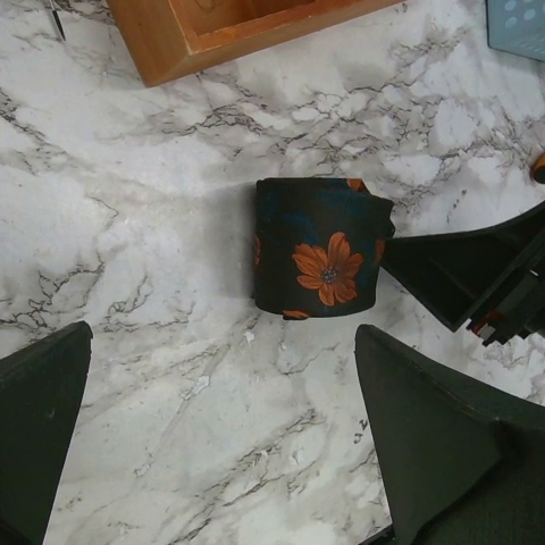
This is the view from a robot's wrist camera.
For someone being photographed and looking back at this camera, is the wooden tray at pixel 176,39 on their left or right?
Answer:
Right
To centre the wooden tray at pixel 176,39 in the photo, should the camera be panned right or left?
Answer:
Left
